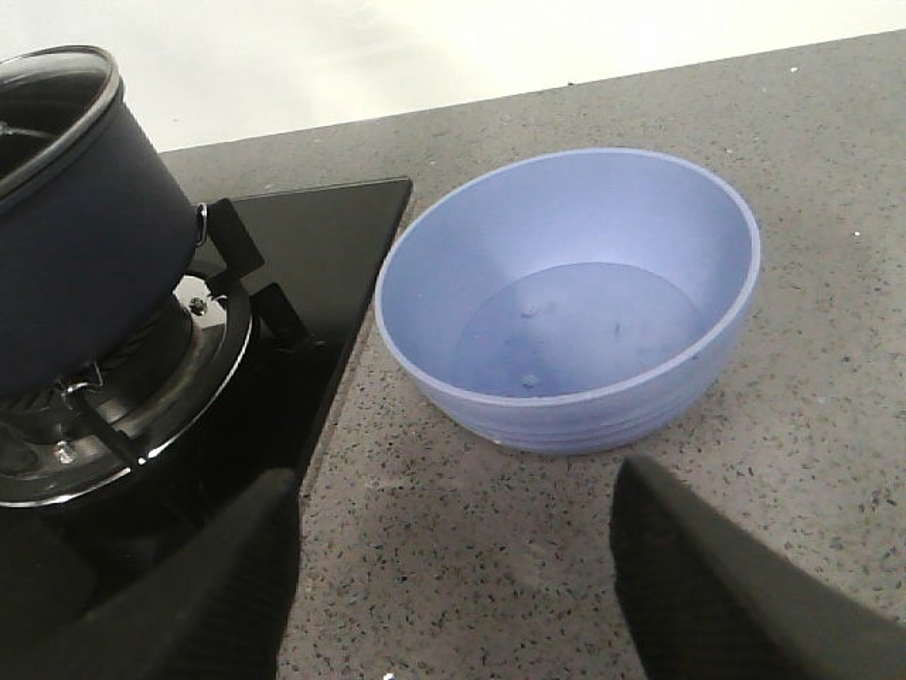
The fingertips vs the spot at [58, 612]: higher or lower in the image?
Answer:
Higher.
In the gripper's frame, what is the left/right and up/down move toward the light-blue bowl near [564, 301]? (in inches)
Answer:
Right: 2.1in; down: 1.4in.
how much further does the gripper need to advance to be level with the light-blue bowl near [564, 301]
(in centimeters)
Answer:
~21.9cm.
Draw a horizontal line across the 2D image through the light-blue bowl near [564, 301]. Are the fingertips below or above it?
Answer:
Below.
